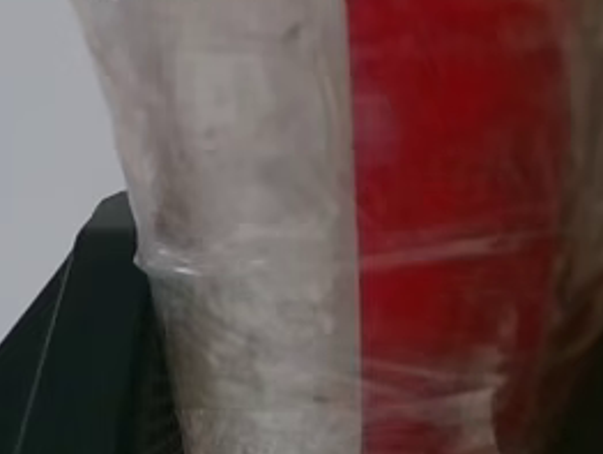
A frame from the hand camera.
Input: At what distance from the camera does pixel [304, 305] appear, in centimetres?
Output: Approximately 6.7 cm.
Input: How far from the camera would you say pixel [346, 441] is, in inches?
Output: I'd estimate 2.9 in.
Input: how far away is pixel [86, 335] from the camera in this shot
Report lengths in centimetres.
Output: That's 6.7 cm.
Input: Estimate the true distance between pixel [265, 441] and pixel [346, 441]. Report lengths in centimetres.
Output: Roughly 0.7 cm.
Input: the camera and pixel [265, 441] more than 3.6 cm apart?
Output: Yes.
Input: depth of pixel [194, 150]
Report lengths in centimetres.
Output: It's about 6.3 cm away.
